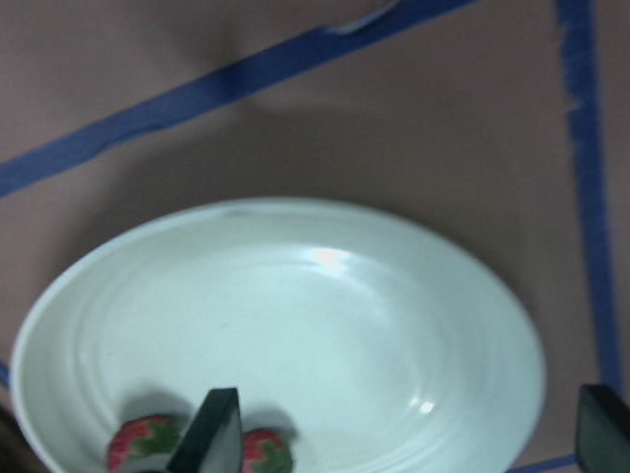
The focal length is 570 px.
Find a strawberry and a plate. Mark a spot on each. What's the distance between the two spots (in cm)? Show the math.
Strawberry: pixel (267, 460), depth ≈ 23.6 cm
Plate: pixel (366, 338), depth ≈ 21.9 cm
Difference across the image ≈ 6.7 cm
Depth difference = 23.6 - 21.9 = 1.7 cm
Distance = √(difference across the image² + depth difference²) = √(6.7² + 1.7²) = 6.9 cm
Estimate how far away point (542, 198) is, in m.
0.189
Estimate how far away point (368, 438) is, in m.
0.258
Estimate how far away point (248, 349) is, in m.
0.220
